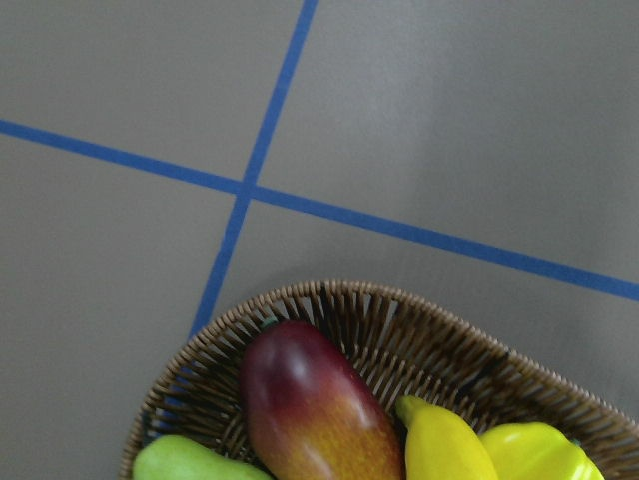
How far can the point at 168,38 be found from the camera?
320mm

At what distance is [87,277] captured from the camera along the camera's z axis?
0.985 feet

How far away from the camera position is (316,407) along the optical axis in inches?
8.24

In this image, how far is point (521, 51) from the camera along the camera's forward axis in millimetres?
295

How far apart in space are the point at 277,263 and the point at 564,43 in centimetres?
23.0

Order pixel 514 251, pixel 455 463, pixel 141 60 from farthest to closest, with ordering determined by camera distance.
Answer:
pixel 141 60, pixel 514 251, pixel 455 463

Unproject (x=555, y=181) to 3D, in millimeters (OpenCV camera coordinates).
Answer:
(144, -35, 280)

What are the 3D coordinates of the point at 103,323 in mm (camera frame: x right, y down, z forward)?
(-139, 54, 295)

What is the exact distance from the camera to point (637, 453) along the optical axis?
0.716ft

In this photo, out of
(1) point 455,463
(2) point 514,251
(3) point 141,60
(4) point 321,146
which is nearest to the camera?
(1) point 455,463

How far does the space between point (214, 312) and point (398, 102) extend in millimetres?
178

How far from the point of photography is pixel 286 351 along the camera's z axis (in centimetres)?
21.8

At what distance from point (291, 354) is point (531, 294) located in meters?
0.151

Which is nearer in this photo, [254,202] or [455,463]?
[455,463]

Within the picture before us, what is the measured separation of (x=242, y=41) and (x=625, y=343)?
30.5 centimetres

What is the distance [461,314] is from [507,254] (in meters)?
0.046

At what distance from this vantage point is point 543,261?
275mm

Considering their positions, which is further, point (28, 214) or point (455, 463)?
point (28, 214)

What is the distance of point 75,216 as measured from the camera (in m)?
0.307

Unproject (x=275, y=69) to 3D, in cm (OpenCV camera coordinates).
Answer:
(-3.0, -11.3, 30.9)

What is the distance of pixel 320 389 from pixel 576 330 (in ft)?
0.524

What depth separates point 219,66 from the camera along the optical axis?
1.028 feet
